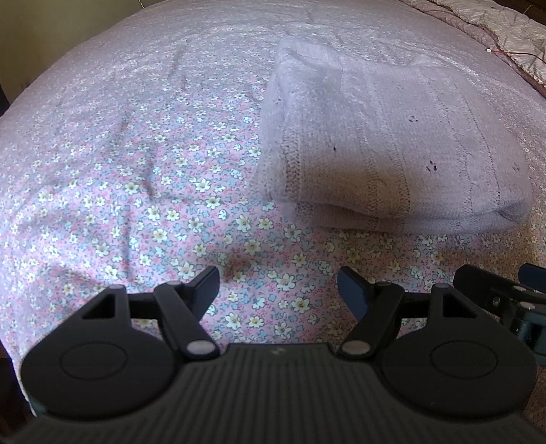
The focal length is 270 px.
the depth at the flower-print bed sheet at column 131, row 186?
[A] 3.0 centimeters [B] 10.3 centimeters [C] 5.5 centimeters [D] 19.2 centimeters
[D] 19.2 centimeters
Work out how far the surface at column 332, row 394 is from the camera's viewpoint.
[A] 17.3 centimeters [B] 8.7 centimeters [C] 4.3 centimeters [D] 2.2 centimeters
[C] 4.3 centimeters
From the flower-print bed sheet at column 131, row 186, how far is the surface at column 228, row 6?
[A] 12.5 centimeters [B] 22.5 centimeters [C] 72.6 centimeters [D] 40.4 centimeters
[C] 72.6 centimeters
